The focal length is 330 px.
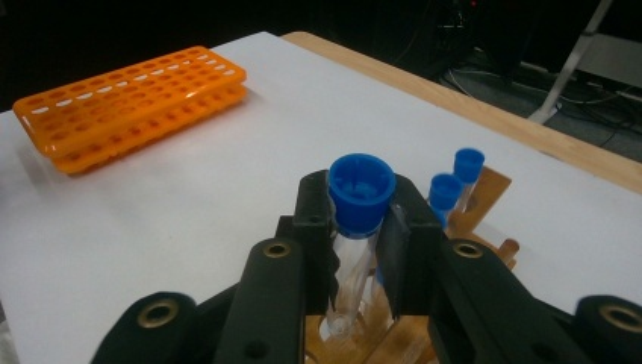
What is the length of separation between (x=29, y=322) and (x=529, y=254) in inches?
16.01

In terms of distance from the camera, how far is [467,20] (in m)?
1.80

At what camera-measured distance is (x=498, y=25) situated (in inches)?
66.46

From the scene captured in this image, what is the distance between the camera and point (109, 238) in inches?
11.74

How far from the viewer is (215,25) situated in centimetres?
119.9

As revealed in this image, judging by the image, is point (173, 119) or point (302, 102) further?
point (302, 102)

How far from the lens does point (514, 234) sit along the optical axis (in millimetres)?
305

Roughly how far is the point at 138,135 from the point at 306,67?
0.948 ft

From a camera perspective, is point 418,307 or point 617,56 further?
point 617,56

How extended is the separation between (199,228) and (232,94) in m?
0.21

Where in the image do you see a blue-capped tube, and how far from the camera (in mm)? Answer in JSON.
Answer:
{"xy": [356, 220], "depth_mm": 86}

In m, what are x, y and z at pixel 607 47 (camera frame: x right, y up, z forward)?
(1.154, 0.536, 1.314)

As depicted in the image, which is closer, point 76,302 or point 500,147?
point 76,302

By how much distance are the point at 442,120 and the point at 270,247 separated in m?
0.42

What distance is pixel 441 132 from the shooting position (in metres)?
0.42

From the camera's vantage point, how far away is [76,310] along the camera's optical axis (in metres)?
0.25

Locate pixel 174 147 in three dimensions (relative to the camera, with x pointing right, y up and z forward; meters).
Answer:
(-0.175, 0.040, 0.394)

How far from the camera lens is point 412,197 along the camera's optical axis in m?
0.09
